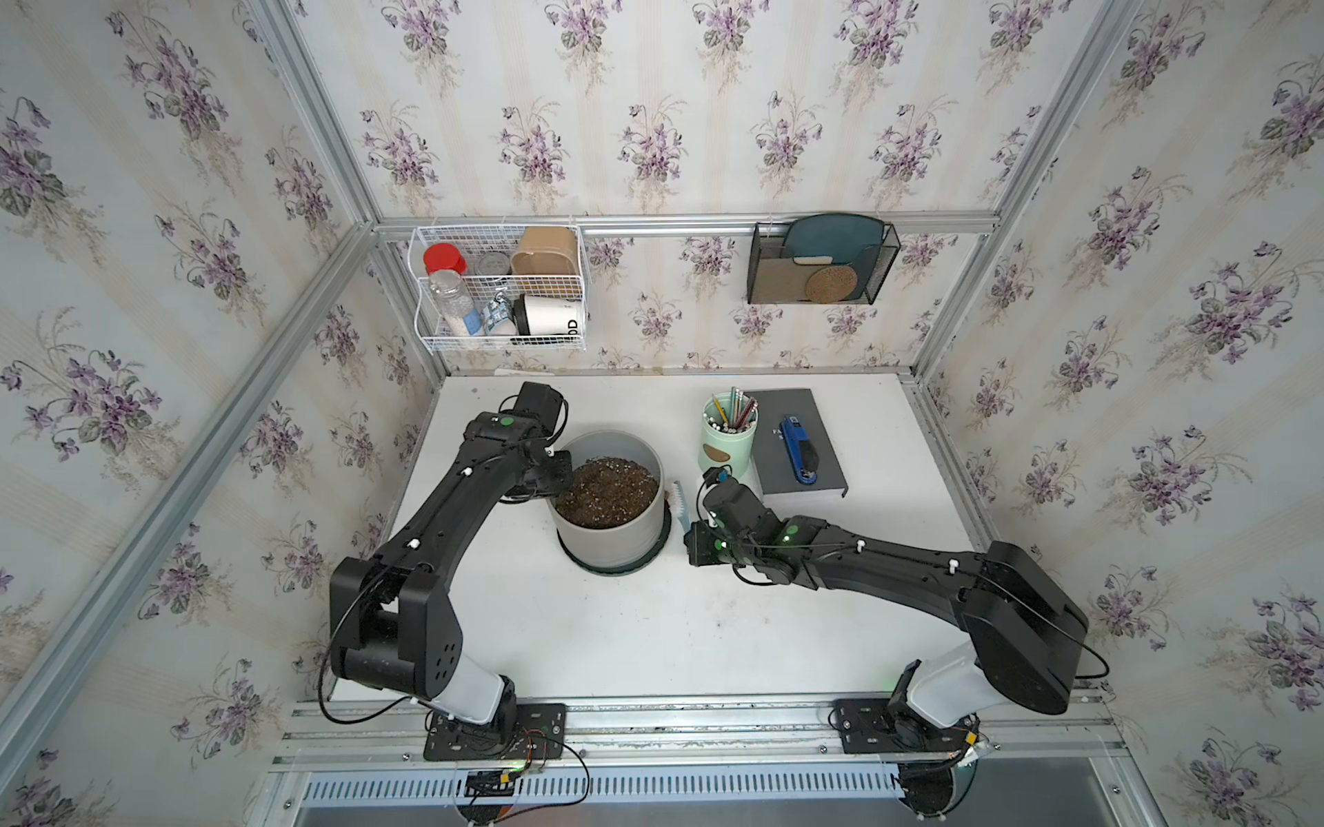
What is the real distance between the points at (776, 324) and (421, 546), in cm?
93.2
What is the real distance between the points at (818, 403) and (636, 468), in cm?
47.8
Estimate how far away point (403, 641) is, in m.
0.43
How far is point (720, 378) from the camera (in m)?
1.25
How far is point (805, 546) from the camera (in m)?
0.61
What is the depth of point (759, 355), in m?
1.25
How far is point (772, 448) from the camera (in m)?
1.04
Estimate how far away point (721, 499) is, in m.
0.67
